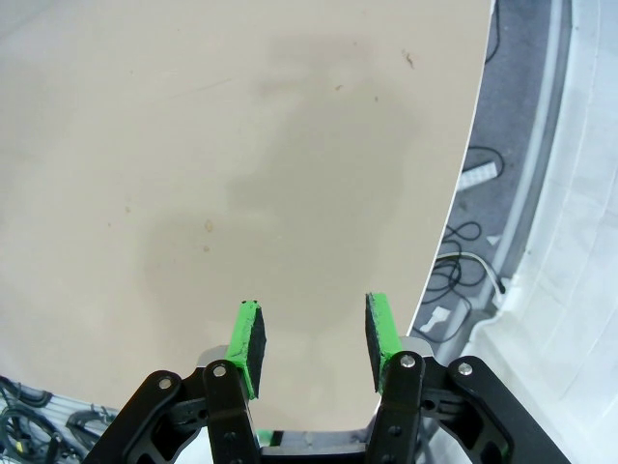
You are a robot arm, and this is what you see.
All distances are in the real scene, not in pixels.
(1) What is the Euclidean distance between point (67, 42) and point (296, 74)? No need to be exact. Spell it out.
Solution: twenty-one centimetres
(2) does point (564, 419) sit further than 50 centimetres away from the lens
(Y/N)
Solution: Y
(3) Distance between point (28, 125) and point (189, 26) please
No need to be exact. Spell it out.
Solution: eighteen centimetres
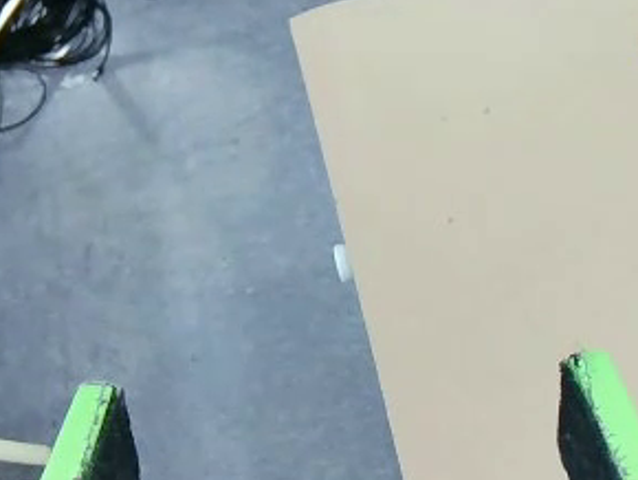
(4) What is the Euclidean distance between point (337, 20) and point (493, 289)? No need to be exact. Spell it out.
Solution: twenty-seven centimetres
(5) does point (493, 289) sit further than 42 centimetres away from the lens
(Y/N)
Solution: Y
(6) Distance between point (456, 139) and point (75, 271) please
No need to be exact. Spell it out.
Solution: one hundred twenty-two centimetres
